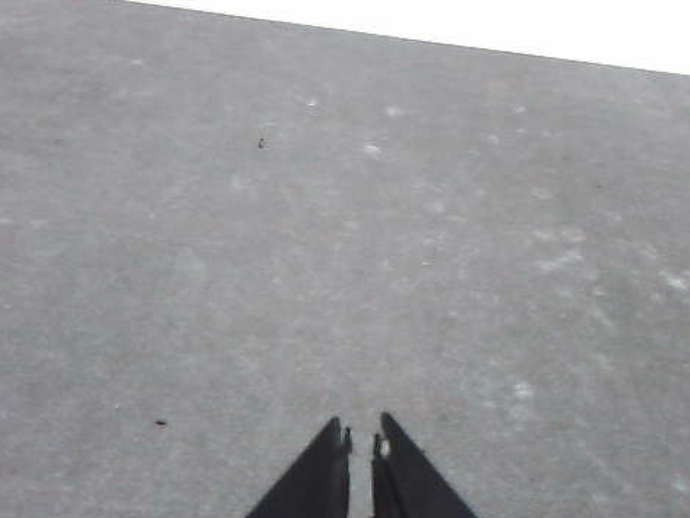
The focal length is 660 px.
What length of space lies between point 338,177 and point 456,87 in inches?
8.85

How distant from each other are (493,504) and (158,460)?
0.408 feet

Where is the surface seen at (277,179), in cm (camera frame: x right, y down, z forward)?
(-4.3, -5.1, 42.6)

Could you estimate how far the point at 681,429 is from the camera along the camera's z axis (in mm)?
287

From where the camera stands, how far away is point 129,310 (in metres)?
0.307

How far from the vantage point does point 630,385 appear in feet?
1.004

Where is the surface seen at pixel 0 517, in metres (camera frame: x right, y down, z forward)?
(-0.112, 0.084, 0.218)

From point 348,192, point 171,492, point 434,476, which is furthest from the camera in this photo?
point 348,192

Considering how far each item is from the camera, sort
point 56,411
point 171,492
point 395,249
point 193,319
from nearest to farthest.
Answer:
point 171,492, point 56,411, point 193,319, point 395,249

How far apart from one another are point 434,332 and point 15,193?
0.799 ft

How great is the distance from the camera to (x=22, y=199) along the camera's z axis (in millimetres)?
372

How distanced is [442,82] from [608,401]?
15.24 inches

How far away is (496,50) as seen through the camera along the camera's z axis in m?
0.714

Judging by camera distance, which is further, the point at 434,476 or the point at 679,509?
the point at 679,509

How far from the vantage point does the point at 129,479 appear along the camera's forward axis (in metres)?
0.235

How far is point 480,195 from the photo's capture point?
44.2 cm

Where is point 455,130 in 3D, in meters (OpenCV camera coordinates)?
(0.087, -0.101, 0.524)

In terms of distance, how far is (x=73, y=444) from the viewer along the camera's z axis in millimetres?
245

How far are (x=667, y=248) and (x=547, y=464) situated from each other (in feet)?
0.696

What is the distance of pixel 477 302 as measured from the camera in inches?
13.59

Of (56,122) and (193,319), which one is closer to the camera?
(193,319)

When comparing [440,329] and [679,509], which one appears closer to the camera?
[679,509]

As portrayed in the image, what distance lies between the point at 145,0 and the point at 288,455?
58.1 cm
